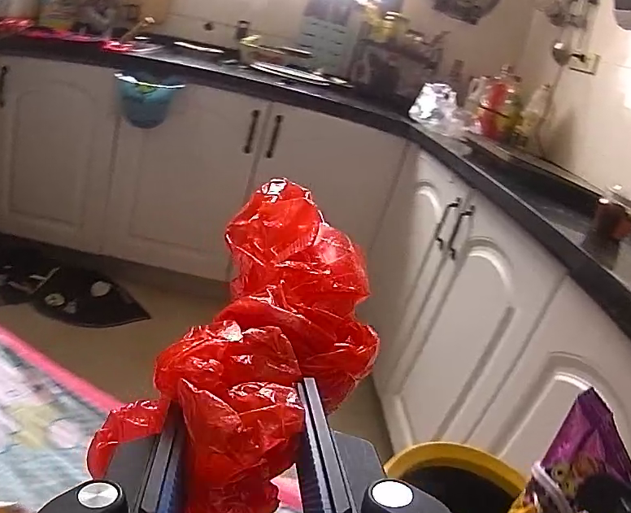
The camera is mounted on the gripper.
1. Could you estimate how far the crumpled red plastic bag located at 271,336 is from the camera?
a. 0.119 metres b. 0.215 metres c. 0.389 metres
a.
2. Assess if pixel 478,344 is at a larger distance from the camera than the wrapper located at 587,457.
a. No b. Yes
b.
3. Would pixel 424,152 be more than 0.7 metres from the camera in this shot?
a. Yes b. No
a.
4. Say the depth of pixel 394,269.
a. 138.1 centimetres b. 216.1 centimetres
a.
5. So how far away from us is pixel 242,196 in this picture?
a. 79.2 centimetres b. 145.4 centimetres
b.
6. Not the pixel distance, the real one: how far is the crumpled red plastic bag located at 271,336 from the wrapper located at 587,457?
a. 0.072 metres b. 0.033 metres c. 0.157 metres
c.
